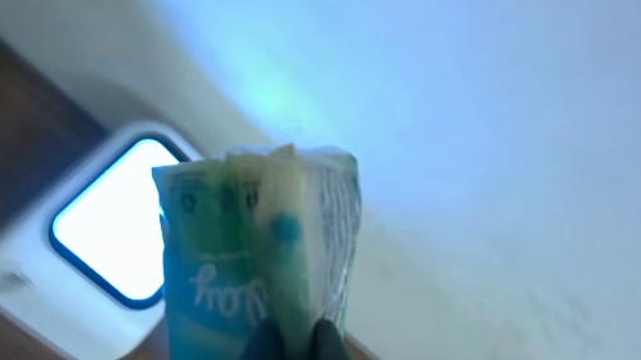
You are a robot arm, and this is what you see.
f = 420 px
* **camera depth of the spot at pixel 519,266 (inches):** 11.5
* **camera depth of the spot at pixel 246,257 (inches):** 3.6
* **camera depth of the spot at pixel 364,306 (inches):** 15.1
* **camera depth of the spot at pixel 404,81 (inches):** 9.1
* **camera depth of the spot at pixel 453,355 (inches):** 15.3
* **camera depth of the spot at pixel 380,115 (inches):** 9.8
